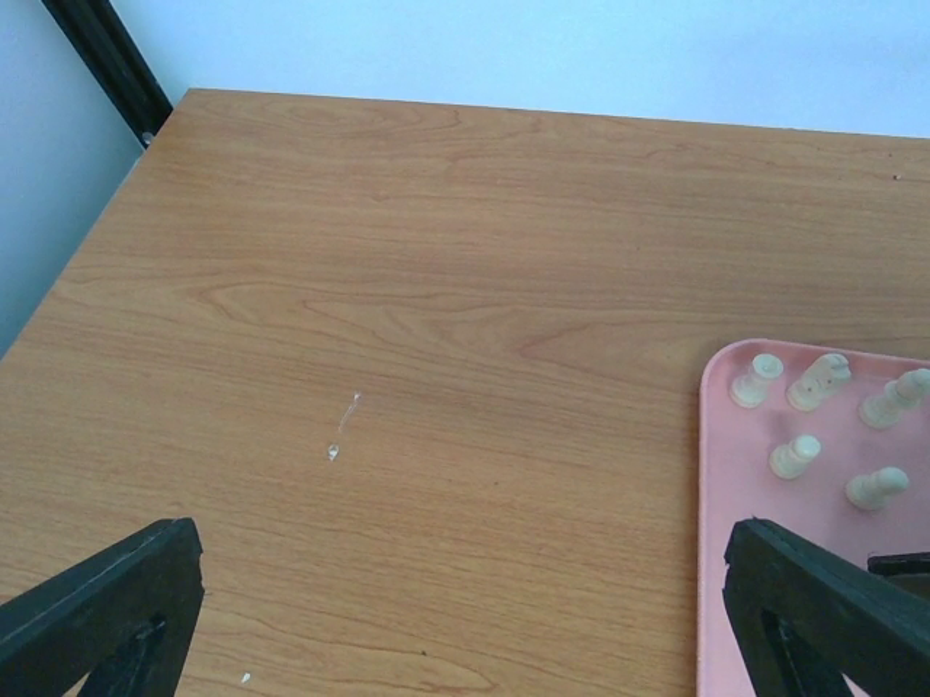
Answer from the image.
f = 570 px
Question: How far is the pink tray near (741, 487) from the end effector fingertips?
A: 22.4 cm
B: 11.7 cm
Answer: A

Question: What depth does the camera see the pawn near (869, 492) at?
A: 5.5 cm
B: 15.2 cm
C: 9.1 cm
D: 25.4 cm
Answer: D

Question: How far laterally do the gripper fingers have to travel to be aligned with the pawn near (869, 492)?
A: 18.4 cm to the right
B: 18.4 cm to the left
Answer: A

